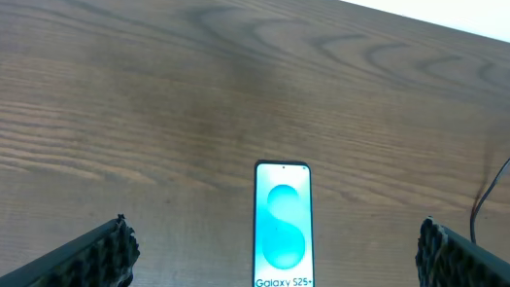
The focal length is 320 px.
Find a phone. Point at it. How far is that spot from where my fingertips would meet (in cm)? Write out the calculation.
Where the fingertips would meet: pixel (277, 241), depth ~ 9.5 cm
Phone: pixel (283, 261), depth ~ 38.4 cm
Forward = object depth - fingertip depth = 38.4 - 9.5 = 28.9 cm
Right of the fingertips ~ 0.4 cm
Down from the fingertips ~ 12.6 cm
Straight-line distance = sqrt(forward**2 + right**2 + down**2) = sqrt(28.9**2 + 0.4**2 + 12.6**2) = 31.5 cm
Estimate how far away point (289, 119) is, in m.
0.459
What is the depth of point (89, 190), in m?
0.362
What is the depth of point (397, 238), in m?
0.439
